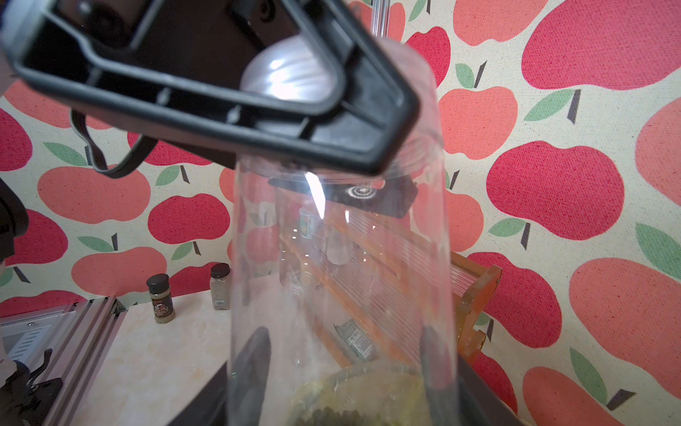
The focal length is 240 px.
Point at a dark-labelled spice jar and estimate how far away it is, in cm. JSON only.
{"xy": [159, 286], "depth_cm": 54.4}
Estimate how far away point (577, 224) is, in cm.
36.3
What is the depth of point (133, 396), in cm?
43.0
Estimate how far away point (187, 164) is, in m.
0.603
